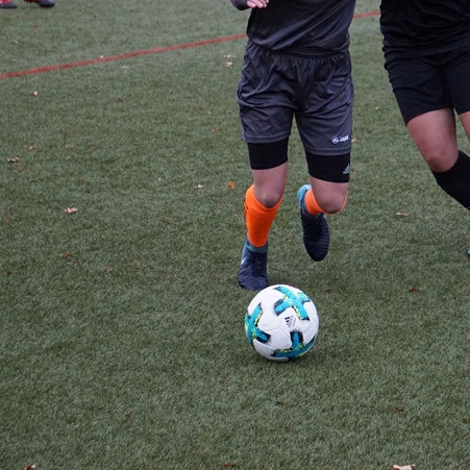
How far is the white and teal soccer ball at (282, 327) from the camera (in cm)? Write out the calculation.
Endpoints: (281, 284), (281, 361)
True span ≈ 28.3 cm
Span in the image = 361 − 284 = 77 px
Focal length ≈ 1170 px
Depth = focal length × true span / span in the image = 1170 × 28.3 / 77 = 430.0 cm
